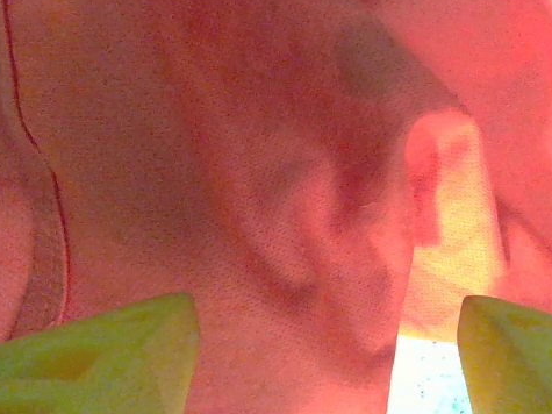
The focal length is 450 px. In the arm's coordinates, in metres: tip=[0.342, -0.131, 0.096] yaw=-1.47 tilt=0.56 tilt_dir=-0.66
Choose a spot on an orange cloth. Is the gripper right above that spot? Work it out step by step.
Orange cloth: pixel (221, 118)
Where the gripper would land: (265, 255)
Error right in the picture ~ -0.009 m
Error up in the picture ~ 0.042 m
Picture right, in the arm's axes = (cos(yaw), sin(yaw)) = (cos(-1.47), sin(-1.47)) = (0.101, -0.995)
Picture up, in the arm's axes = (-sin(yaw), cos(yaw)) = (0.995, 0.101)
Move = error right * picture right + error up * picture up = -0.009 * (0.101, -0.995) + 0.042 * (0.995, 0.101) = (0.041, 0.013) m
Target = tip + move = (0.342, -0.131) + (0.041, 0.013) = (0.383, -0.118) m
Distance to move = sqrt(0.041**2 + 0.013**2) = 0.043 m
Lined up (within 0.02 m)? 0.043 >= 0.02, so no
